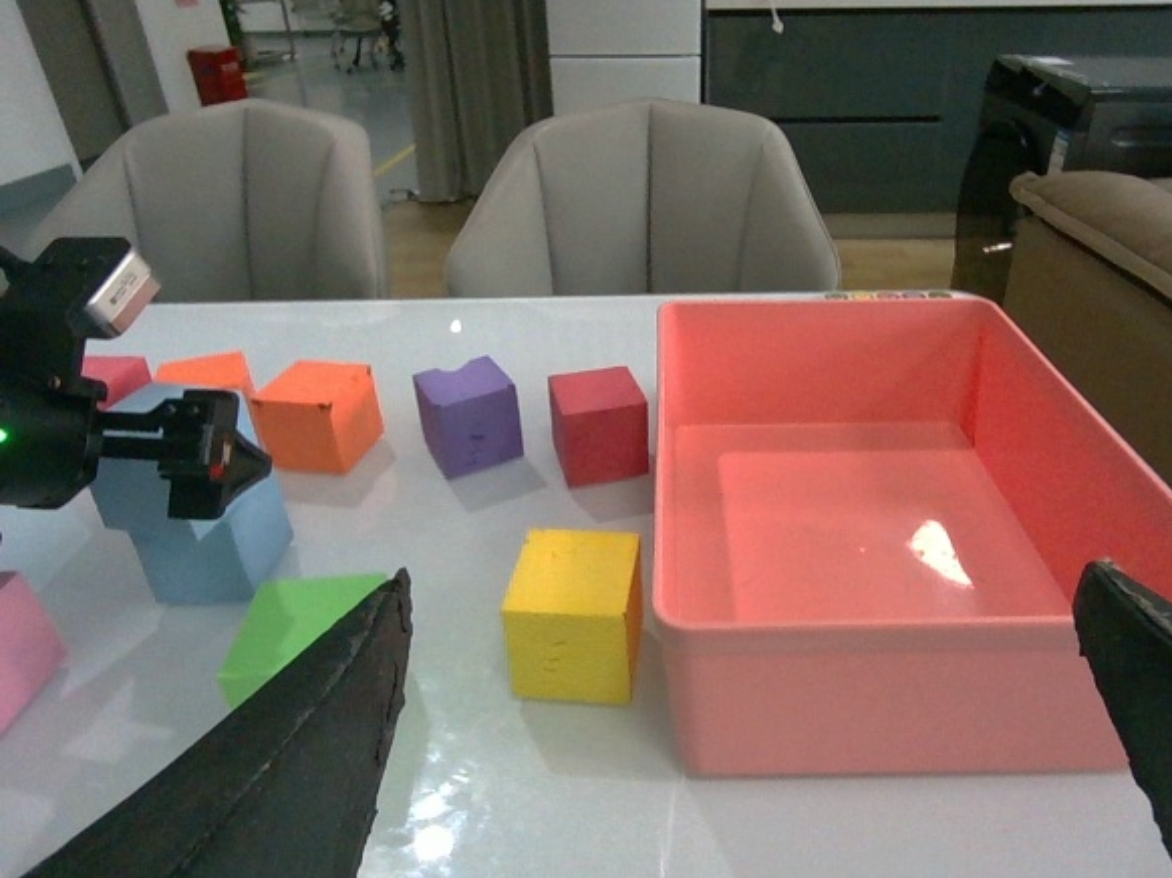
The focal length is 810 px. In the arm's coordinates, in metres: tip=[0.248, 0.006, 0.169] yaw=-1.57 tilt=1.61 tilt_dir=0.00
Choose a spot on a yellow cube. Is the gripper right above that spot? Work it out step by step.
Yellow cube: pixel (574, 613)
Going straight down, the gripper lands: below the image
Error right in the image: about -0.047 m
Error up in the image: about 0.212 m
Image right, in the arm's axes = (cos(yaw), sin(yaw)) = (cos(-1.57), sin(-1.57)) = (0.001, -1.000)
Image up, in the arm's axes = (-sin(yaw), cos(yaw)) = (1.000, 0.001)
Move = error right * image right + error up * image up = -0.047 * (0.001, -1.000) + 0.212 * (1.000, 0.001) = (0.212, 0.047) m
Goal = tip + move = (0.248, 0.006) + (0.212, 0.047) = (0.460, 0.053) m
Length of the move = sqrt(0.212^2 + 0.047^2) = 0.217 m
Lined up (within 0.02 m)? 0.217 >= 0.02, so no
